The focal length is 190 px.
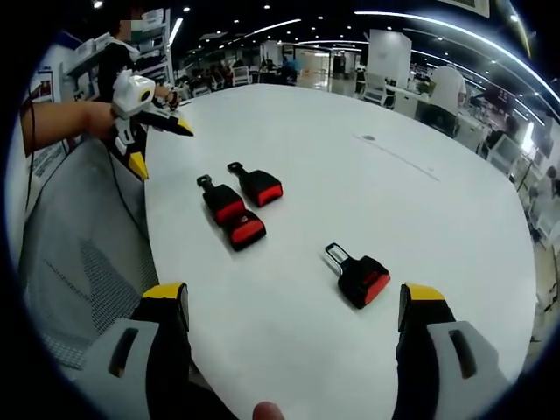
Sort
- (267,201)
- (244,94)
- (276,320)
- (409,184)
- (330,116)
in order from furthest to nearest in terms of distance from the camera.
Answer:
(244,94), (330,116), (409,184), (267,201), (276,320)

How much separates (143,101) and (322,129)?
0.550 m

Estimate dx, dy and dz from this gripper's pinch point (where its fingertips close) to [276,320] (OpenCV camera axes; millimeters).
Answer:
(-13, 59, 51)

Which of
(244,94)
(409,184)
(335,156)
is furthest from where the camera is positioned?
(244,94)

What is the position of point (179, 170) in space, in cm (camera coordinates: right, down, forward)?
(-27.1, -10.1, 41.6)

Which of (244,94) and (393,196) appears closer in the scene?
(393,196)

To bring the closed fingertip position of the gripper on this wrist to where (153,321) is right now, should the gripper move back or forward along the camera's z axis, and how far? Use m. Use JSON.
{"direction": "back", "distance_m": 0.066}

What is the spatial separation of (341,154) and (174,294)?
1.541 feet

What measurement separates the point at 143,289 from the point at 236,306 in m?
0.157

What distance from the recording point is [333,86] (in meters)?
3.974

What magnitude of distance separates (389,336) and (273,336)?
13.2 centimetres

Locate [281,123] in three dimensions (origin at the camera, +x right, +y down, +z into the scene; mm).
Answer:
(-14, -307, 617)

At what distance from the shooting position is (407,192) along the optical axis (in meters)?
0.338

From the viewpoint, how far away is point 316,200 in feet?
1.050

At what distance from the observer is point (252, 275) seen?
0.718 feet

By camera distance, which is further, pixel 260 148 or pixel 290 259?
pixel 260 148

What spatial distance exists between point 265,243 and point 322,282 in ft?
0.309

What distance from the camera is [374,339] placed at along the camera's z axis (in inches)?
5.92

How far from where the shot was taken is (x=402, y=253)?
0.759ft

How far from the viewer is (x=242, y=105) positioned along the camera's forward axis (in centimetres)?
87.8

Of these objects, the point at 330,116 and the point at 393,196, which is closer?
the point at 393,196

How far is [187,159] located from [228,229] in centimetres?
33.7

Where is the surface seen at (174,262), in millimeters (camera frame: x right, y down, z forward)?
(-160, 76, 227)

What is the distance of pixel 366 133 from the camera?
1.923ft

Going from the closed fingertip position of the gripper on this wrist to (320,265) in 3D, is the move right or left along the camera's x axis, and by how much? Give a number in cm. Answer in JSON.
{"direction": "right", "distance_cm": 4.1}

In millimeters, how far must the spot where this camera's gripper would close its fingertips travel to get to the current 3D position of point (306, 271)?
100

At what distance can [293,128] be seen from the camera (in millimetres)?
593
